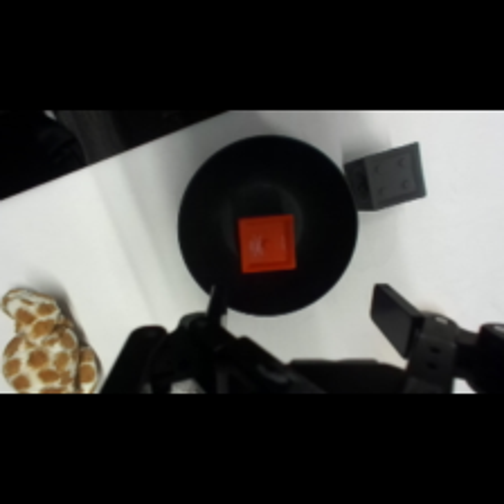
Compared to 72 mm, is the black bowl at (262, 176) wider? yes
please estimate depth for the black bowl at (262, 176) 31.8 cm
